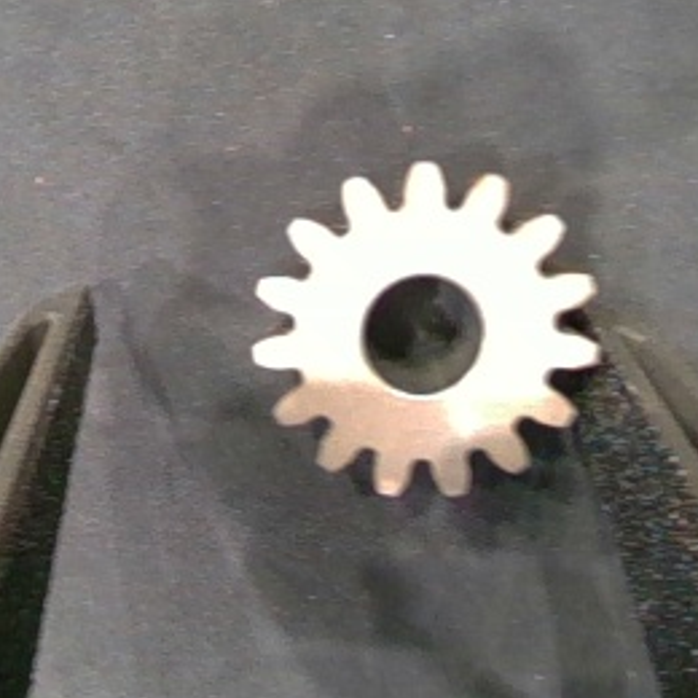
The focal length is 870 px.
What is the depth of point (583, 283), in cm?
10.9
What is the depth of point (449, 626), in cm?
14.1
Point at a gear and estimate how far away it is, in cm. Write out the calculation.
Location: (430, 242)
Edges: (426, 165), (426, 463)
Size in pixels = 463 − 165 = 298 px
Real size ≈ 3.8 cm
Distance = focal length × real size ÷ size in pixels = 870 × 3.8 ÷ 298 = 11.1 cm
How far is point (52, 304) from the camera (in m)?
0.123
